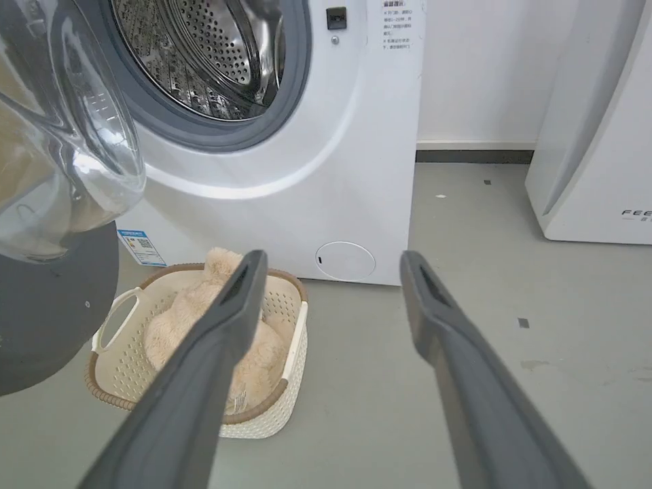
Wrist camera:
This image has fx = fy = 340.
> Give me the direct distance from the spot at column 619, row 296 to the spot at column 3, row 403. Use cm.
116.3
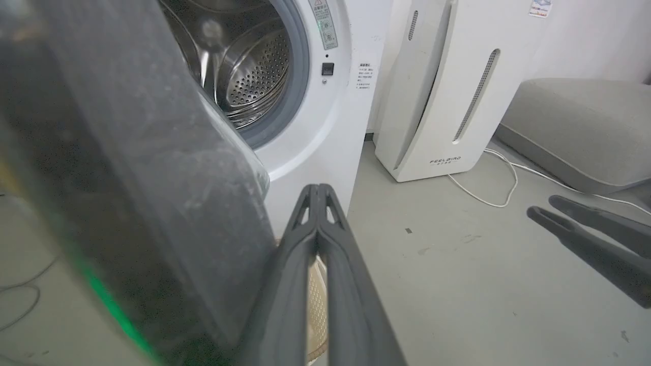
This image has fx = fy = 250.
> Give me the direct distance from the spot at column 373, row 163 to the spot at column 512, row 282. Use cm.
62.5
